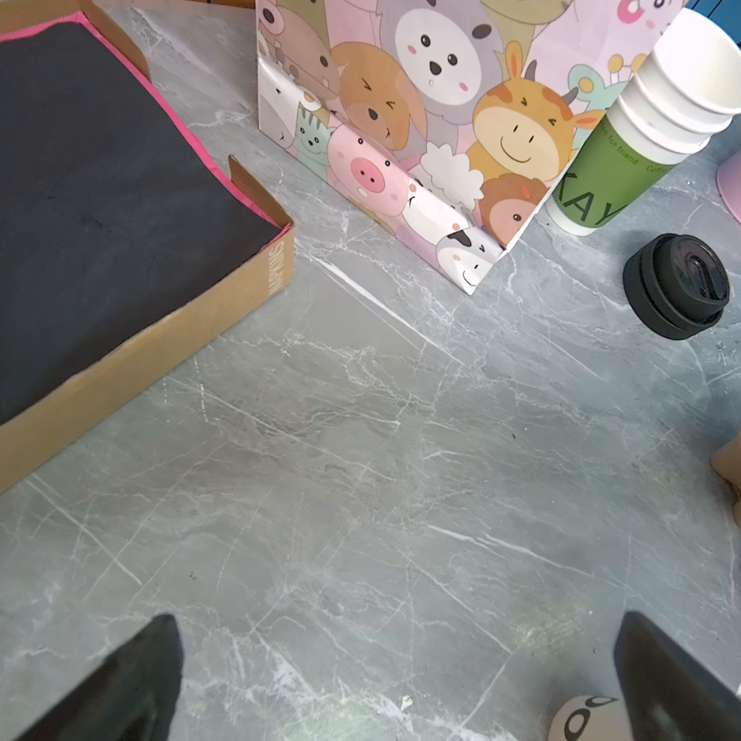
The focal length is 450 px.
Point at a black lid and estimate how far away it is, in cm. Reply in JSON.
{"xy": [675, 274], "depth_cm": 37.9}
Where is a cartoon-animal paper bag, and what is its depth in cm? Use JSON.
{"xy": [437, 101], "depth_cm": 24.8}
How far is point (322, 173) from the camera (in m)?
0.351
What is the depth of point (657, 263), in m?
0.391
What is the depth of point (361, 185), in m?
0.334
